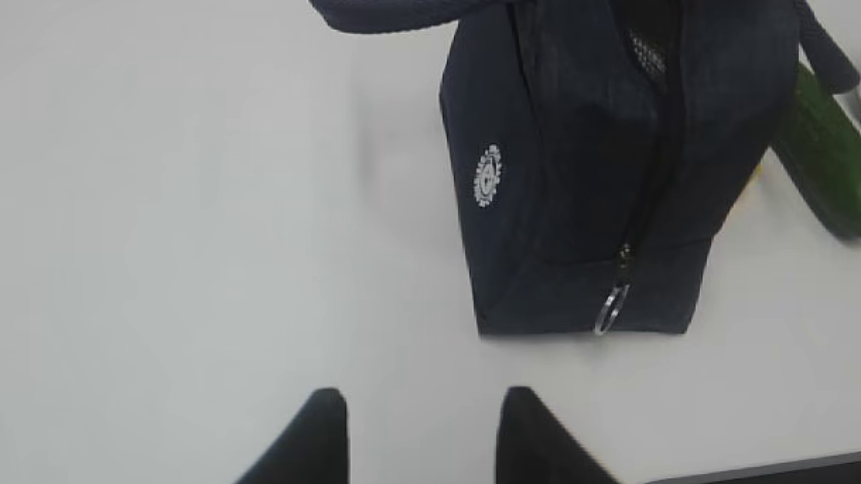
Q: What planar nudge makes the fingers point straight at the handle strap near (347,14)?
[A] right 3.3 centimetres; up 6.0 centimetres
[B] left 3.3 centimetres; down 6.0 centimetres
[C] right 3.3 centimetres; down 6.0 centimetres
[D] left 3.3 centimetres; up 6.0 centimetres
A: [D]
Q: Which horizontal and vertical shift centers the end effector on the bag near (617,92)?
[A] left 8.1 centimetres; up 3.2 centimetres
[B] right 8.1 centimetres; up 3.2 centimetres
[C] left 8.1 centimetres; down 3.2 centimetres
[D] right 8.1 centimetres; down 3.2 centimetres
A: [B]
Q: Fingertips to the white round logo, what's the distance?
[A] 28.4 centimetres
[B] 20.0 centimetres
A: [A]
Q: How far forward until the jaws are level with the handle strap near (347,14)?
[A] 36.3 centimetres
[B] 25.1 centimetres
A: [B]
